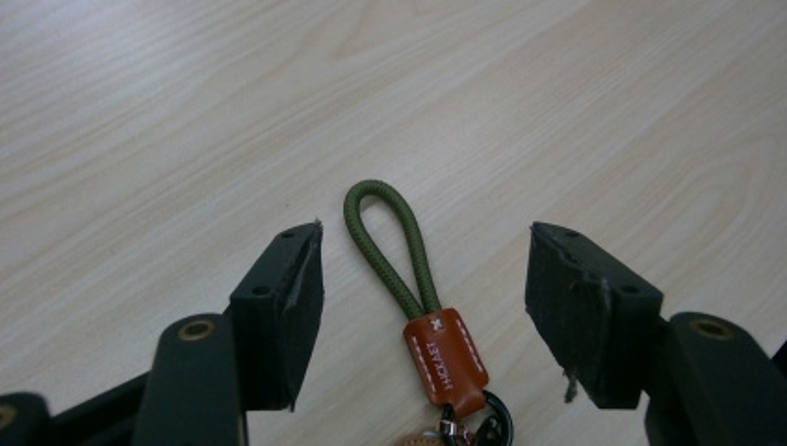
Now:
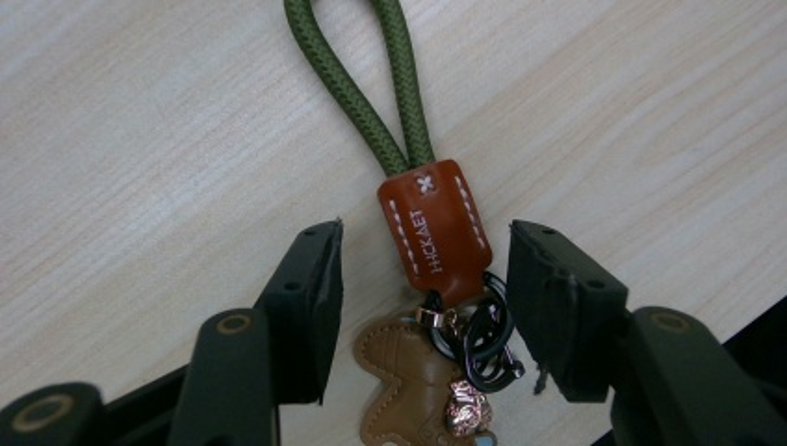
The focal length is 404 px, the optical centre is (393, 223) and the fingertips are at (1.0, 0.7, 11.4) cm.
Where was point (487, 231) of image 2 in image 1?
[483, 359]
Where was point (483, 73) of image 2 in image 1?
[469, 252]
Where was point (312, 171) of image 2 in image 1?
[356, 319]
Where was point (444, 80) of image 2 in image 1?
[444, 258]
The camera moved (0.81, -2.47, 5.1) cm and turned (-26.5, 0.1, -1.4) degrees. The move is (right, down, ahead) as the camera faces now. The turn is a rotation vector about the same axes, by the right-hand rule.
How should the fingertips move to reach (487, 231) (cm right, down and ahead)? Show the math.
Match in image 1: (483, 359)
Lens distortion: small
Corrected for the turn = (483, 359) rotated by (26.5, -0.1, 1.4) degrees = (477, 169)
Shift in y = 169 − 231 = -62 px
Pixels from centre = 169 − 223 = -54 px
Depth = (focal length × move down − pixels from centre × move ahead) ÷ shift = (404 × (-2.47) − (-54) × 5.1) ÷ (-62) = (-997.88 − (-275.4)) ÷ (-62) = -722.48 ÷ (-62) = 11.7 cm
Right of the camera = (x − centre x) × depth ÷ focal length = (487 − 393) × 11.7 ÷ 404 = 2.7 cm
Down from the camera = (y − centre y) × depth ÷ focal length = (231 − 223) × 11.7 ÷ 404 = 0.2 cm
Offset = (right, down, depth) − fingertips = (2.7, 0.2, 11.7) − (1.0, 0.7, 11.4) = (1.7, -0.5, 0.3) cm
Would closing now pinch that exact spot? yes
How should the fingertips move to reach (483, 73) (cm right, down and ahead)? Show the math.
Match in image 1: (469, 252)
Lens distortion: small
Corrected for the turn = (469, 252) rotated by (26.5, -0.1, 1.4) degrees = (476, 59)
Shift in y = 59 − 73 = -14 px
Pixels from centre = 59 − 223 = -164 px
Depth = (focal length × move down − pixels from centre × move ahead) ÷ shift = (404 × (-2.47) − (-164) × 5.1) ÷ (-14) = (-997.88 − (-836.4)) ÷ (-14) = -161.48 ÷ (-14) = 11.5 cm
Right of the camera = (x − centre x) × depth ÷ focal length = (483 − 393) × 11.5 ÷ 404 = 2.6 cm
Down from the camera = (y − centre y) × depth ÷ focal length = (73 − 223) × 11.5 ÷ 404 = -4.3 cm
Offset = (right, down, depth) − fingertips = (2.6, -4.3, 11.5) − (1.0, 0.7, 11.4) = (1.6, -5.0, 0.1) cm
Would closing now pinch that exact spot? no
